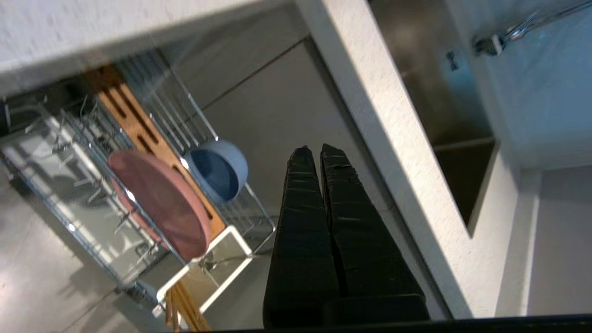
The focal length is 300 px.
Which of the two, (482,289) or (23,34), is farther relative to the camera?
(482,289)

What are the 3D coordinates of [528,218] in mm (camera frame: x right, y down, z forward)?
(531, 115, 678)

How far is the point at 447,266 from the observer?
466 millimetres

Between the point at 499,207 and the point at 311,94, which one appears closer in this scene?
the point at 311,94

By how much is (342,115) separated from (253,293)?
0.326 meters

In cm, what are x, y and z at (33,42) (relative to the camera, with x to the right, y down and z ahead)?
(-13.8, -6.6, 15.7)

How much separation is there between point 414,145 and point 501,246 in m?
0.357

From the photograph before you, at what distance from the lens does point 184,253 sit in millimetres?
450

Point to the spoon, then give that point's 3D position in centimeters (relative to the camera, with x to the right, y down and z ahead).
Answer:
(210, 264), at (-13.3, 14.9, 46.5)

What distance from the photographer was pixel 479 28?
70.3 cm

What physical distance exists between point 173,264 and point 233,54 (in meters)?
0.362

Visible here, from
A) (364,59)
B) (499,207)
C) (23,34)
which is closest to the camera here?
(23,34)

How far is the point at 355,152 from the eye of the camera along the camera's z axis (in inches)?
18.66

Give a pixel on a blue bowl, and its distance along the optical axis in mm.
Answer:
(219, 169), 507 mm

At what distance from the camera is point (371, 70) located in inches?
16.11

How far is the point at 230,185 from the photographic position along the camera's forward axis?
505 millimetres

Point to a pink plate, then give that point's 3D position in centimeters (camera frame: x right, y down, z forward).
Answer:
(161,200), at (-19.2, 4.7, 43.0)

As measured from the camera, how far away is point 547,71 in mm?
669

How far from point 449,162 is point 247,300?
24.91 inches

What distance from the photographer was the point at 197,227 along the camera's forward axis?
41.7 cm
